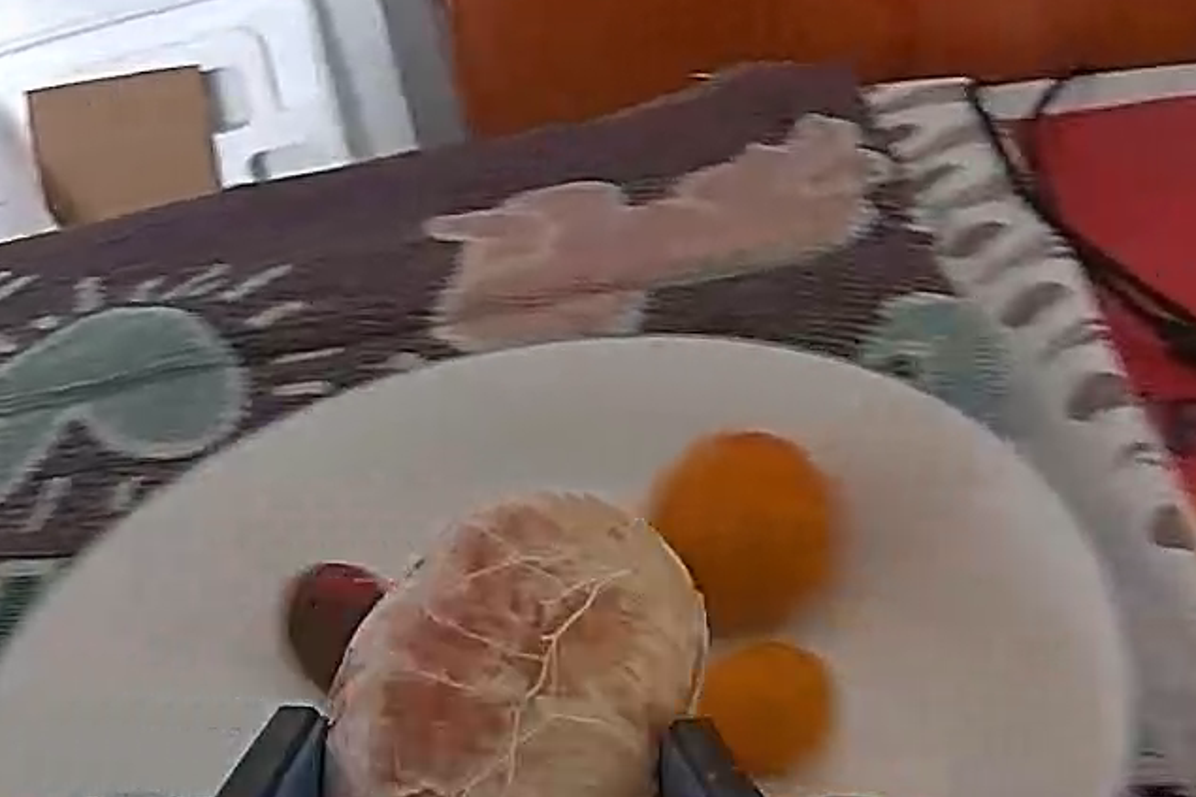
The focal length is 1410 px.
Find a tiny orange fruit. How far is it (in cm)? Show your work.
Pixel: (761, 696)
Endpoints: (732, 650), (813, 754)
Size in the image = √((813 − 732)² + (754 − 650)²) = 132 px
True size ≈ 2.3 cm
Depth = focal length × true size / size in the image = 1410 × 2.3 / 132 = 24.6 cm
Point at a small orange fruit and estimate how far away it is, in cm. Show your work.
Pixel: (750, 517)
Endpoints: (705, 437), (798, 607)
Size in the image = √((798 − 705)² + (607 − 437)²) = 194 px
True size ≈ 3.7 cm
Depth = focal length × true size / size in the image = 1410 × 3.7 / 194 = 26.9 cm
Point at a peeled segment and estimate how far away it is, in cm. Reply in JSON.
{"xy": [500, 713], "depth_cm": 11.7}
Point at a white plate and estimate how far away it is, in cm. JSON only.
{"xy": [970, 637], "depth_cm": 23.1}
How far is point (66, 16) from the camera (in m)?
1.681
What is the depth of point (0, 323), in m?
0.485
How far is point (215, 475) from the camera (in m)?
0.300
